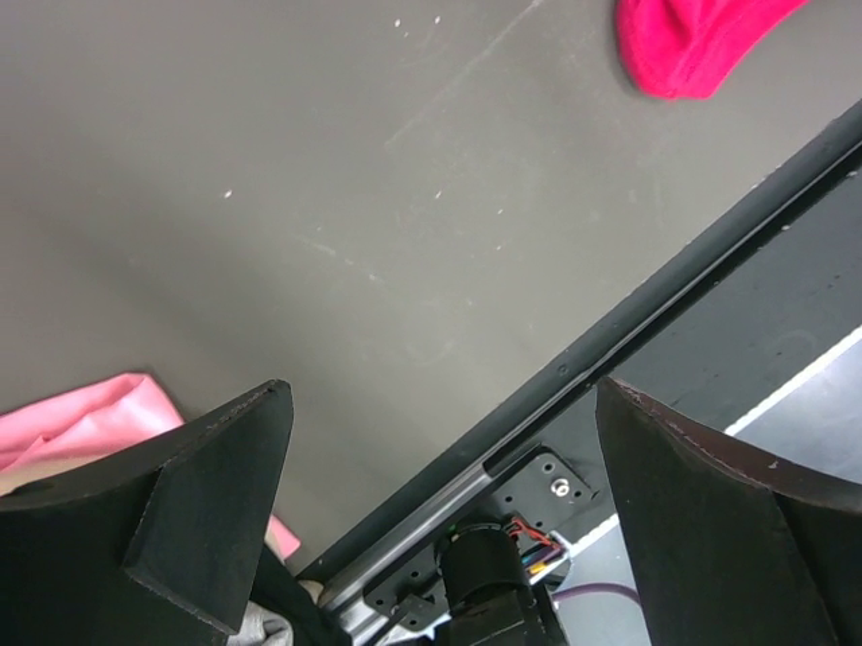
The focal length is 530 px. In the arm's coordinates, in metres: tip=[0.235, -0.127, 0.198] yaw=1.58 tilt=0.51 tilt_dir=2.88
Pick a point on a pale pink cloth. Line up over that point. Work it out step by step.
Pale pink cloth: pixel (97, 420)
Where the gripper would land: (398, 243)
Gap right in the image: about -0.188 m
Gap up in the image: about -0.097 m
Image right, in the arm's axes = (cos(yaw), sin(yaw)) = (cos(1.58), sin(1.58)) = (-0.009, 1.000)
Image up, in the arm's axes = (-sin(yaw), cos(yaw)) = (-1.000, -0.009)
Move = gap right * image right + gap up * image up = -0.188 * (-0.009, 1.000) + (-0.097) * (-1.000, -0.009) = (0.099, -0.187) m
New position = tip + move = (0.235, -0.127) + (0.099, -0.187) = (0.334, -0.314) m
Distance to move = sqrt(0.099^2 + (-0.187)^2) = 0.212 m
Lined up before the move (within 0.02 m)? 0.212 >= 0.02, so no
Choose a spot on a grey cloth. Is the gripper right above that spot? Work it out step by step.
Grey cloth: pixel (256, 625)
Where the gripper would land: (398, 243)
Gap right in the image: about -0.092 m
Gap up in the image: about -0.186 m
Image right, in the arm's axes = (cos(yaw), sin(yaw)) = (cos(1.58), sin(1.58)) = (-0.009, 1.000)
Image up, in the arm's axes = (-sin(yaw), cos(yaw)) = (-1.000, -0.009)
Move = gap right * image right + gap up * image up = -0.092 * (-0.009, 1.000) + (-0.186) * (-1.000, -0.009) = (0.187, -0.090) m
New position = tip + move = (0.235, -0.127) + (0.187, -0.090) = (0.422, -0.217) m
Distance to move = sqrt(0.187^2 + (-0.090)^2) = 0.208 m
Lined up (within 0.02 m)? 0.208 >= 0.02, so no
